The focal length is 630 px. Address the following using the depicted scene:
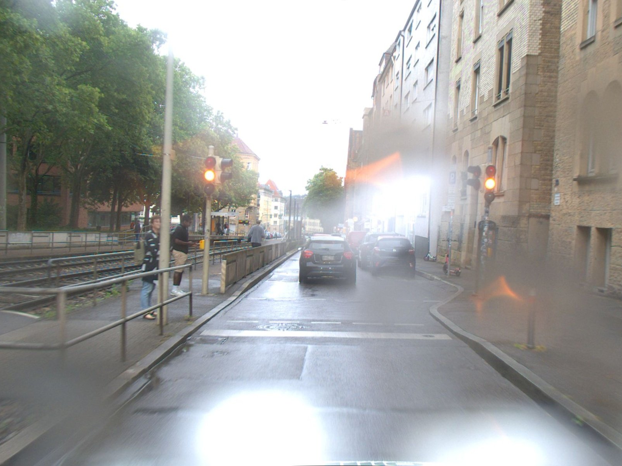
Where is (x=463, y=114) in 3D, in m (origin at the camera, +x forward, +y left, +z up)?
(29.58, -7.28, 5.39)

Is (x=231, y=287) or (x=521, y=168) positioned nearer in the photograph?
(x=231, y=287)

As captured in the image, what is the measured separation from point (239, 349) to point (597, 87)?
12.0 meters

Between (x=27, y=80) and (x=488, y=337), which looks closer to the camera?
(x=488, y=337)

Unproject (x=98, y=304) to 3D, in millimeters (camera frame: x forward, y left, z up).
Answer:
(10927, 3624, -1169)

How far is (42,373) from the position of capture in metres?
5.76

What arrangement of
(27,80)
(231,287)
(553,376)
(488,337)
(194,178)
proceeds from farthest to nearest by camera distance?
1. (194,178)
2. (27,80)
3. (231,287)
4. (488,337)
5. (553,376)

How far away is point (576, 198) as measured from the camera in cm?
1595

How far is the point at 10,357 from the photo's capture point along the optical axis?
6448 millimetres

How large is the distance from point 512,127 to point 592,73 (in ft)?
21.2

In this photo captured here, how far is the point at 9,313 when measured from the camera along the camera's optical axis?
955 cm

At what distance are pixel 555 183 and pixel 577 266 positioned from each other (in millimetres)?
2686

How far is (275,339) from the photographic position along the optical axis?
819cm

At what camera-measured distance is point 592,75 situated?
602 inches

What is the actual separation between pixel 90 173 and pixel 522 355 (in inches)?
2088

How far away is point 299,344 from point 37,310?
4.41 m

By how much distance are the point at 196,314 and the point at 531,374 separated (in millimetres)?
5885

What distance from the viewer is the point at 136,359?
6.43 metres

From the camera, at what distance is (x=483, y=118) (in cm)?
2591

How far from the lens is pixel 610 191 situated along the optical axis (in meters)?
14.1

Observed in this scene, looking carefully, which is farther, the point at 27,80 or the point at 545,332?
the point at 27,80

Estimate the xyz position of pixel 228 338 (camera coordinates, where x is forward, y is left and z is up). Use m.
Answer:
(8.39, 1.10, -1.33)

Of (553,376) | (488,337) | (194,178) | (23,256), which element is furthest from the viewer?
(194,178)
